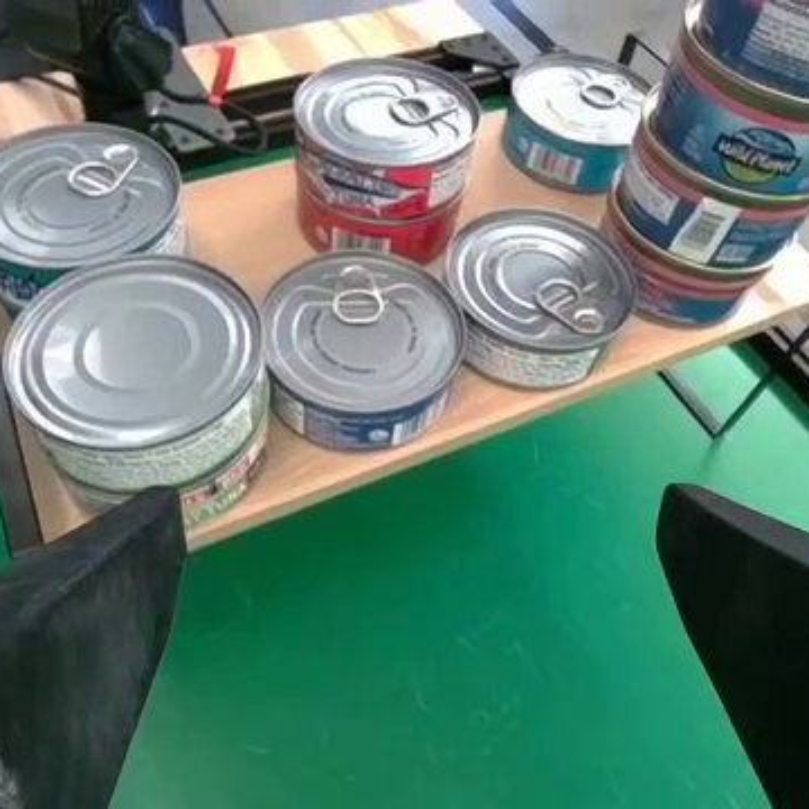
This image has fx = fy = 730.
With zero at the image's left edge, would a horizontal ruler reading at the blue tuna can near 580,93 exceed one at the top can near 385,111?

yes

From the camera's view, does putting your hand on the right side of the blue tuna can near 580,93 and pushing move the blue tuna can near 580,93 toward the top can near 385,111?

yes

